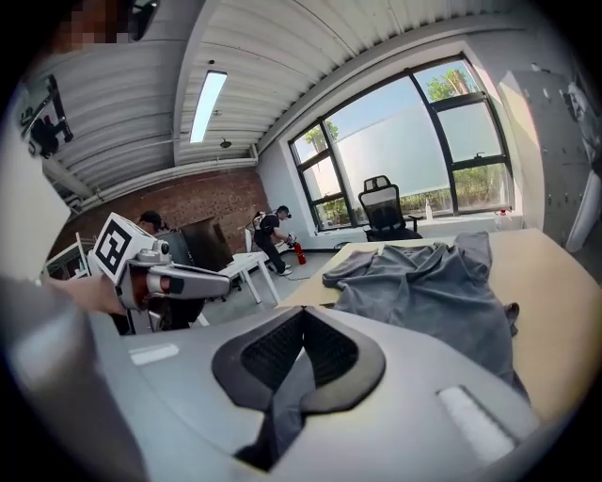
From the camera, how far is the spot at (408,129) in feet?
4.5 feet

Determine whether the spot at (412,127) is located at a distance greater than 9 feet from the camera. (Y/N)
N

Which lies at a shorter distance from the camera: the spot at (297,167) or the spot at (427,257)?
the spot at (427,257)

If I'm looking through this camera, how far away is the spot at (356,179) in feet?
7.2 feet

Depth reading at the spot at (208,247) in feet?
3.4 feet

the spot at (259,174) further than 5 feet from cam
(Y/N)
Y

